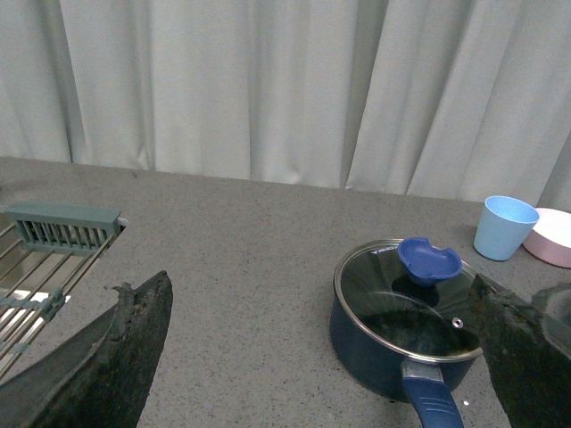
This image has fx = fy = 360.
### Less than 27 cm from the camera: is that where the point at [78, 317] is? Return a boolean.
False

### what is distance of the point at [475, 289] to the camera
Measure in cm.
Approximately 9.7 cm

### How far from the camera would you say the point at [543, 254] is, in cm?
Approximately 56.1 cm

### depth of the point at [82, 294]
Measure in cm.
Approximately 45.7 cm

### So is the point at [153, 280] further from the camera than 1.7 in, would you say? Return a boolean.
True

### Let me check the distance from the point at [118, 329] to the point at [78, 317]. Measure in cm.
Approximately 42.3 cm

